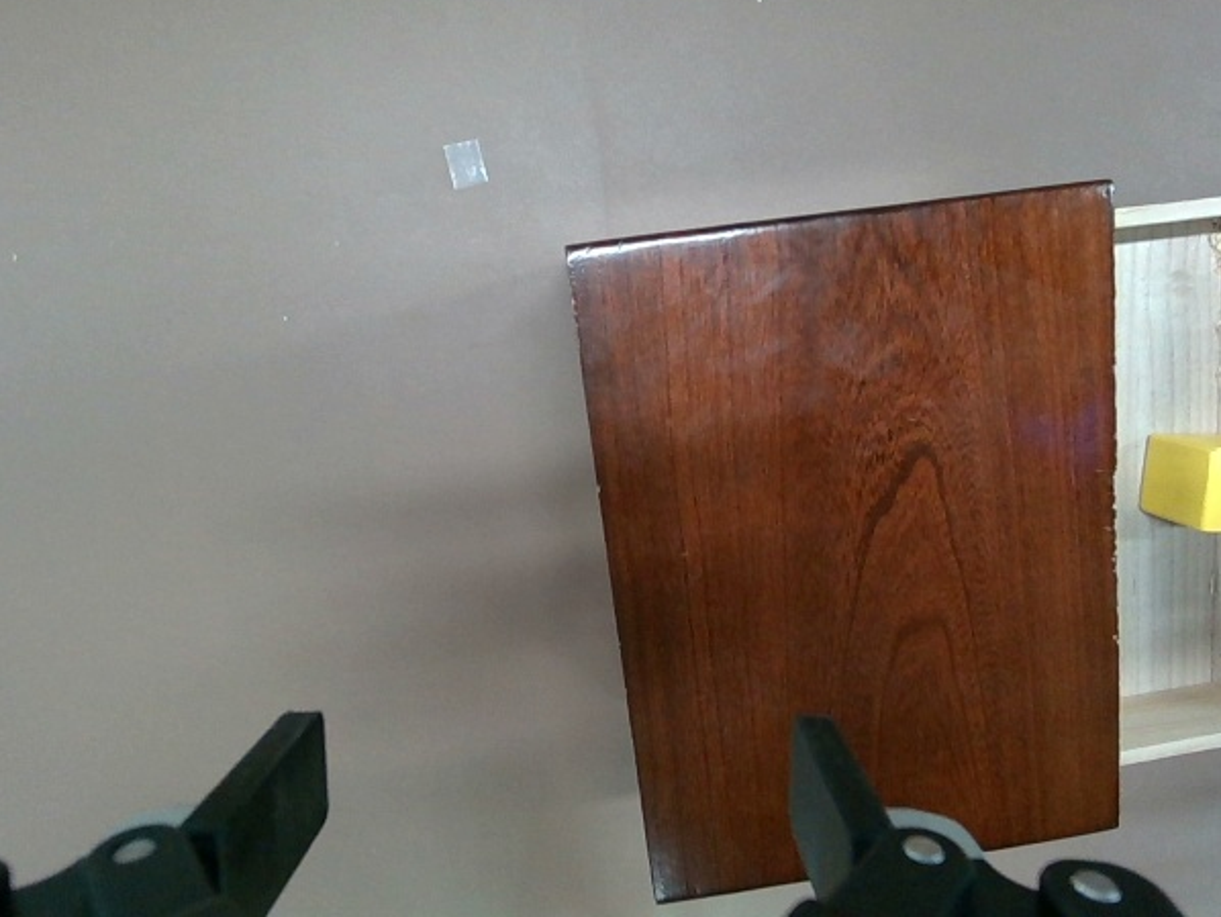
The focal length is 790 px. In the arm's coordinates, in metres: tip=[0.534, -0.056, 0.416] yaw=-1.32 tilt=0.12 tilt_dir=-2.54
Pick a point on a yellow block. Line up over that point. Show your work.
Yellow block: at (1201, 476)
Spot straight below the gripper: (572, 405)
Gap right in the image ≈ 0.359 m
Gap up in the image ≈ -0.027 m
Image right, in the arm's axes = (cos(yaw), sin(yaw)) = (cos(-1.32), sin(-1.32)) = (0.248, -0.969)
Image up, in the arm's axes = (-sin(yaw), cos(yaw)) = (0.969, 0.248)
Move = gap right × image right + gap up × image up = 0.359 × (0.248, -0.969) + (-0.027) × (0.969, 0.248) = (0.063, -0.355) m
New position = tip + move = (0.534, -0.056) + (0.063, -0.355) = (0.597, -0.411) m
Length of the move = √(0.063² + (-0.355)²) = 0.361 m
Already lined up (within 0.02 m)? 0.361 ≥ 0.02, so no
